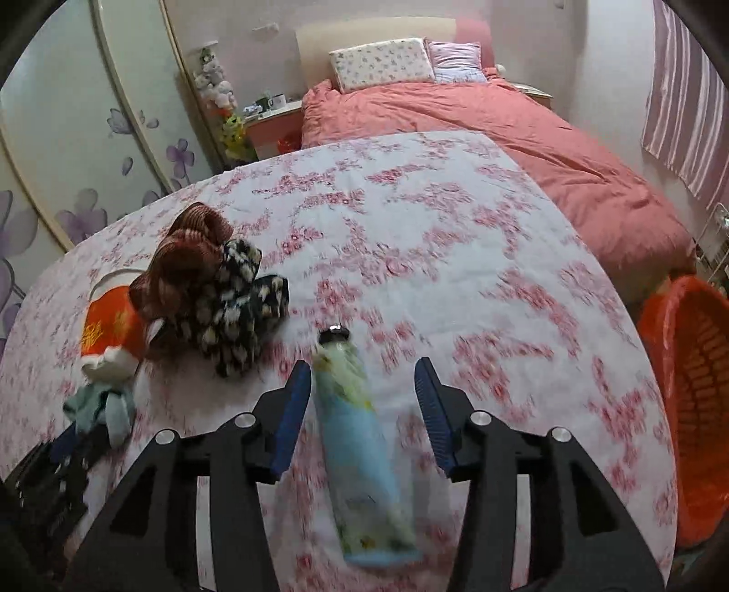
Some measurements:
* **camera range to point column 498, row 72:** 154 centimetres
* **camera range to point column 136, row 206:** 103 centimetres
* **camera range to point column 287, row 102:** 168 centimetres
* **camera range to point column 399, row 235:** 20 centimetres
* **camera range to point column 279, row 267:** 20 centimetres
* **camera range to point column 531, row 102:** 118 centimetres
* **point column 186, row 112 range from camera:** 142 centimetres
